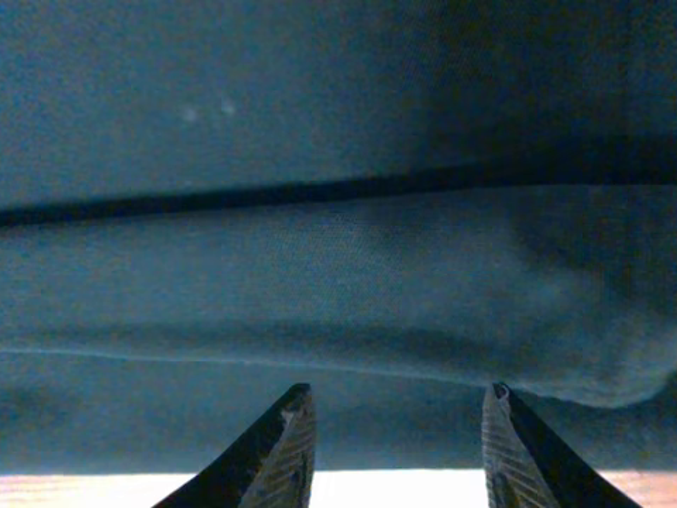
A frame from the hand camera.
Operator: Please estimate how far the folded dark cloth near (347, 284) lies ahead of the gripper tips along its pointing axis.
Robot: 0.05 metres
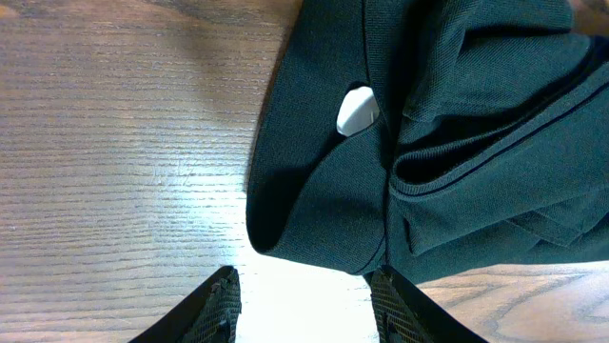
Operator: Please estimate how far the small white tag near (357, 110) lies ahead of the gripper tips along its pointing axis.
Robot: 0.09 metres
